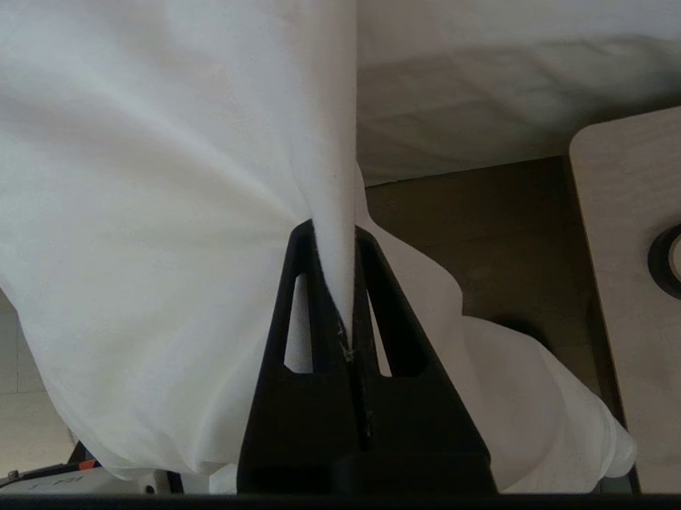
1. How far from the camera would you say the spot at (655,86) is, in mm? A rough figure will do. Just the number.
359
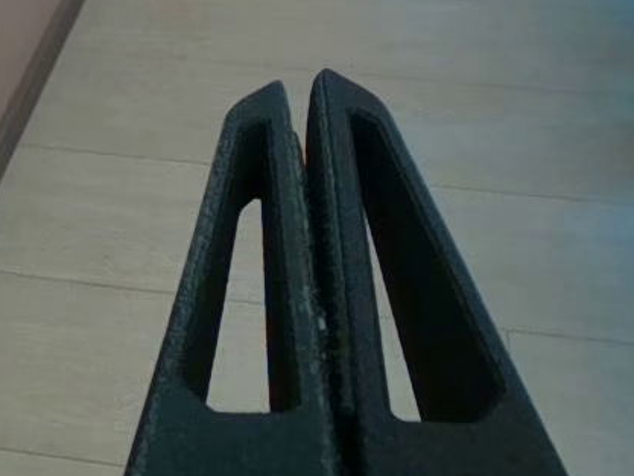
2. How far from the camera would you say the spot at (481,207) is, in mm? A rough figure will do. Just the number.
1135
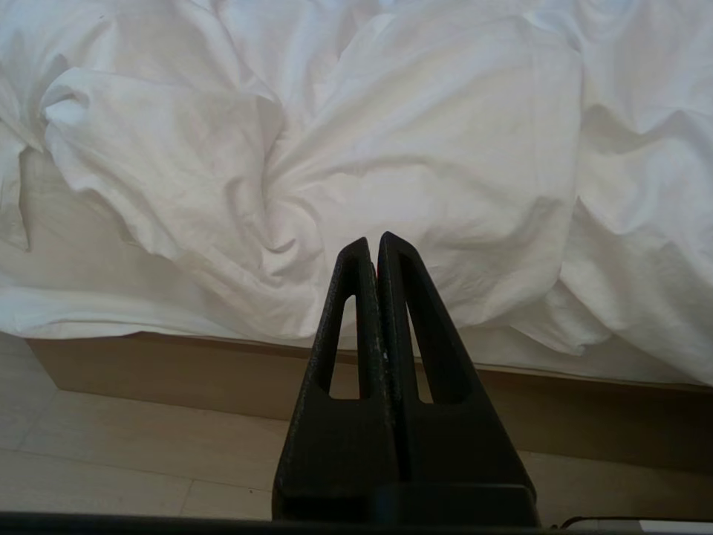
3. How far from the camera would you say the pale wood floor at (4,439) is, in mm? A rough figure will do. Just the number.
851
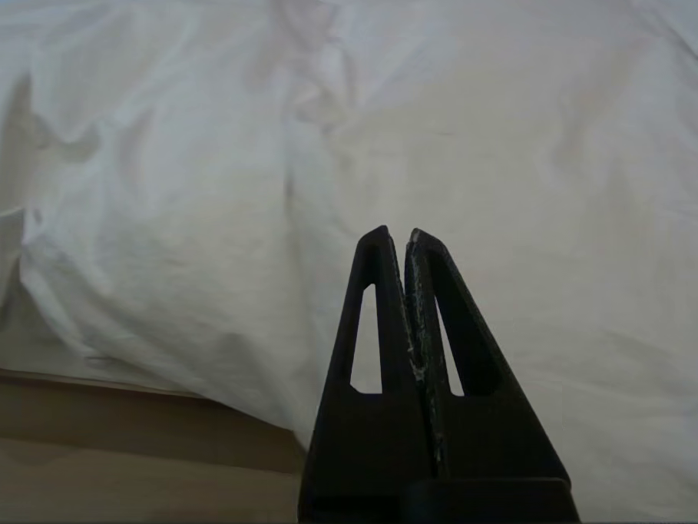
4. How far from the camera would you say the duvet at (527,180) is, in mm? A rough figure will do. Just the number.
317
